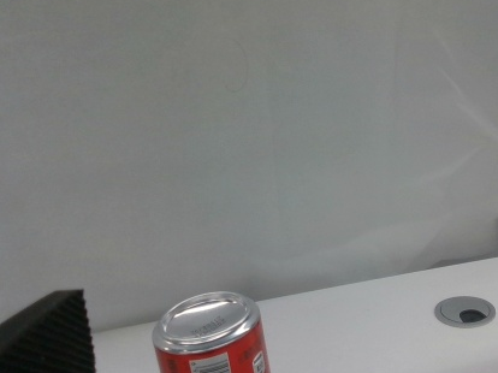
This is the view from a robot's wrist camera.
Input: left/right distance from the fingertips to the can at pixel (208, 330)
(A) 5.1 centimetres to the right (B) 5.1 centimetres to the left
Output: (B) 5.1 centimetres to the left
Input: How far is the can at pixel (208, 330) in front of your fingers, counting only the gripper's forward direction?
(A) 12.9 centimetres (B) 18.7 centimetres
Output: (A) 12.9 centimetres
